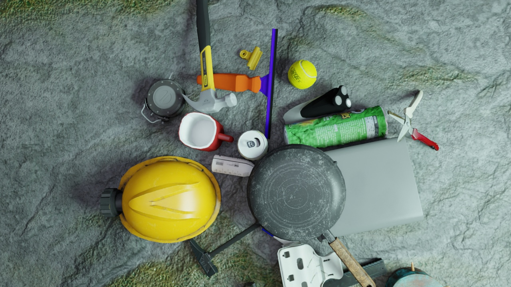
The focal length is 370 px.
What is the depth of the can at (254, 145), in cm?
81.0
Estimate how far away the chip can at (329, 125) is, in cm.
82.5
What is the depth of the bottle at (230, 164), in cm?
85.3
